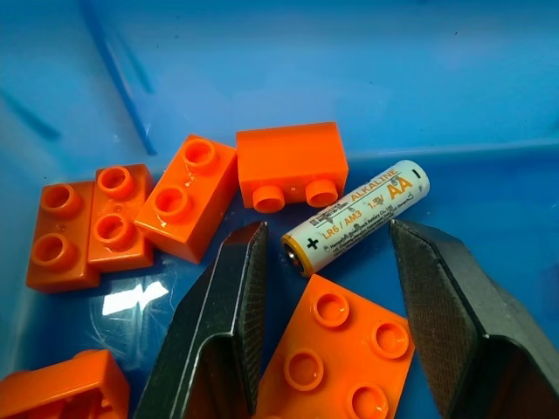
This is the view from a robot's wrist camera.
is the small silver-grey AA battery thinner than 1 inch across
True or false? true
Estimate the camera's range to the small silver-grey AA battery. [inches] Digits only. 3.9
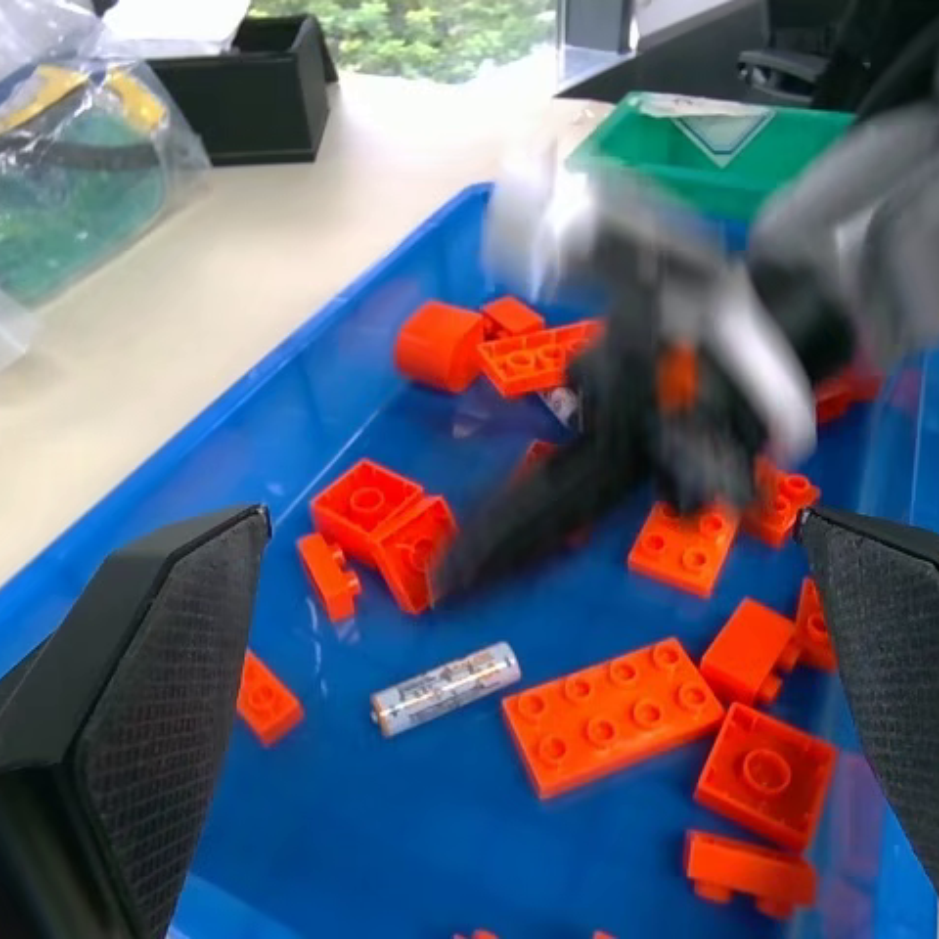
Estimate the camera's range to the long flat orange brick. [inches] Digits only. 8.8
